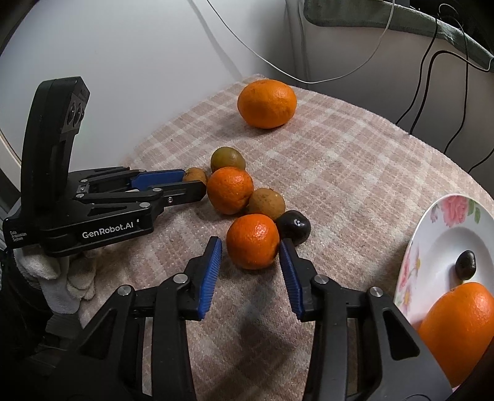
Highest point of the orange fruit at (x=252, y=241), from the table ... 3.0 centimeters
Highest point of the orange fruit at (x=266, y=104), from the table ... 5.1 centimeters
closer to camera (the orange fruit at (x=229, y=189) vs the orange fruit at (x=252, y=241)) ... the orange fruit at (x=252, y=241)
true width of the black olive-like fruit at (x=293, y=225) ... 2.5 centimeters
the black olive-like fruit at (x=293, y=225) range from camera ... 12.4 centimeters
